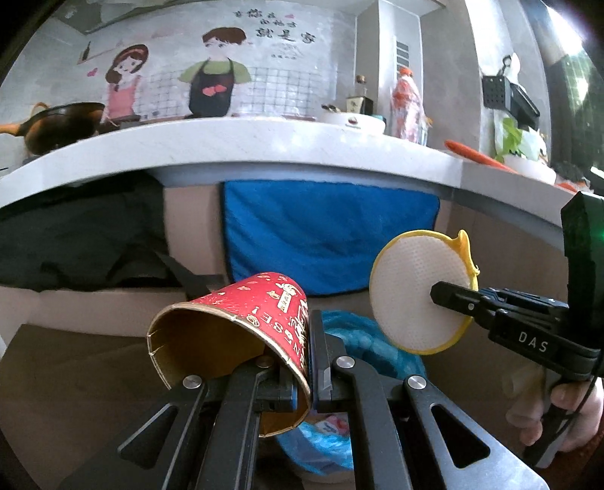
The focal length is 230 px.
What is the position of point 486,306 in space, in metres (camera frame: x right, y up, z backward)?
(0.121, -0.034, -0.115)

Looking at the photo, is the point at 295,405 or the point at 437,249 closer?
the point at 295,405

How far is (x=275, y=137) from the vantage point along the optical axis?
244mm

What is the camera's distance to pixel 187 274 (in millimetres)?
287

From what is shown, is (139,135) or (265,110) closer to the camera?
(139,135)

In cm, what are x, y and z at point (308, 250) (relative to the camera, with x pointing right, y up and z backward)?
(0.8, 0.6, -32.8)

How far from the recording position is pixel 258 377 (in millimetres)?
71

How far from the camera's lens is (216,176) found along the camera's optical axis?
0.893 feet

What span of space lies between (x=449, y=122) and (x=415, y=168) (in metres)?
0.491

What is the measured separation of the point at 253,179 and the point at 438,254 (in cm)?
23.2

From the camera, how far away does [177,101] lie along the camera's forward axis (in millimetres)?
609

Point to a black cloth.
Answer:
[79, 233]

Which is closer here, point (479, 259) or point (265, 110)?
point (479, 259)

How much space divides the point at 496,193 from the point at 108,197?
58.4 centimetres

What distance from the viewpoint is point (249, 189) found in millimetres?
278

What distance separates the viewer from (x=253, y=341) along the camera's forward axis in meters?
0.136

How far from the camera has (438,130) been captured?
599 millimetres

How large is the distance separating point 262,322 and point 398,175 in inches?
13.40
